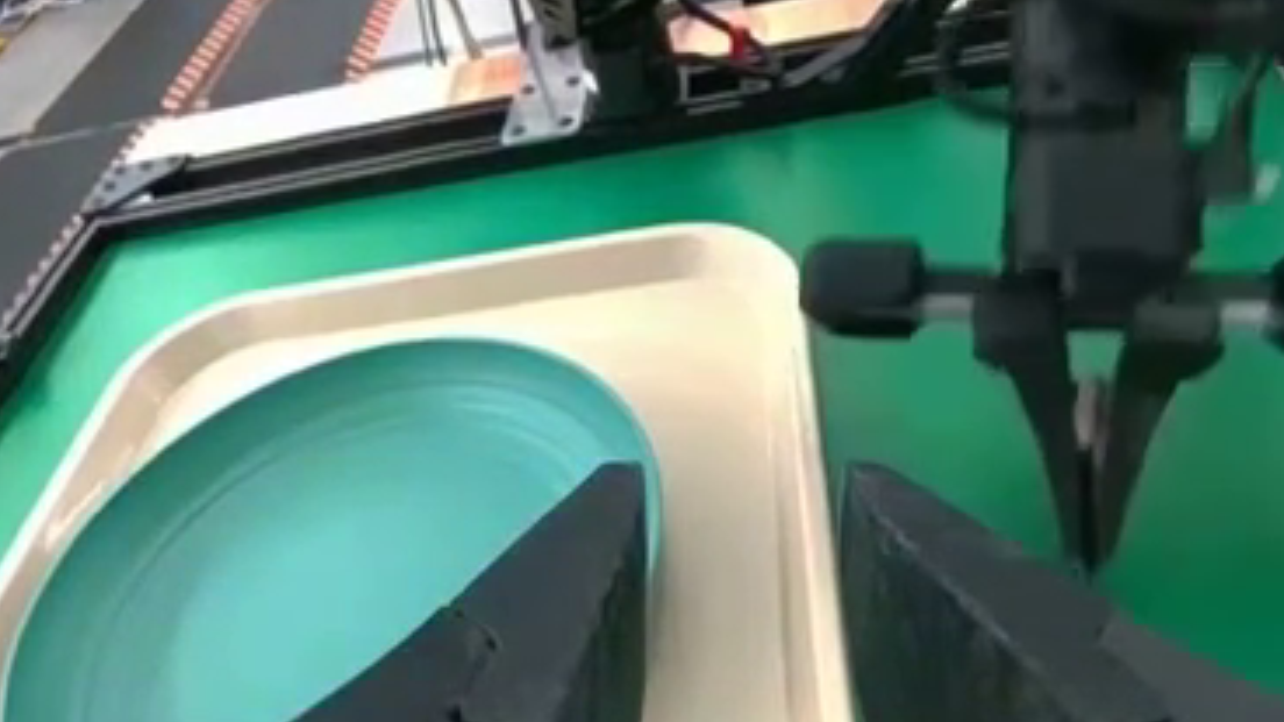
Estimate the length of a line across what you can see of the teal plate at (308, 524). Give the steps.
Actual span ≈ 25.2 cm
Edges: (9, 673), (622, 404)
Span in the image = √((622 - 9)² + (673 - 404)²) = 669 px
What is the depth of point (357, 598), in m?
0.461
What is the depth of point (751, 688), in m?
0.402
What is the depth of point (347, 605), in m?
0.458
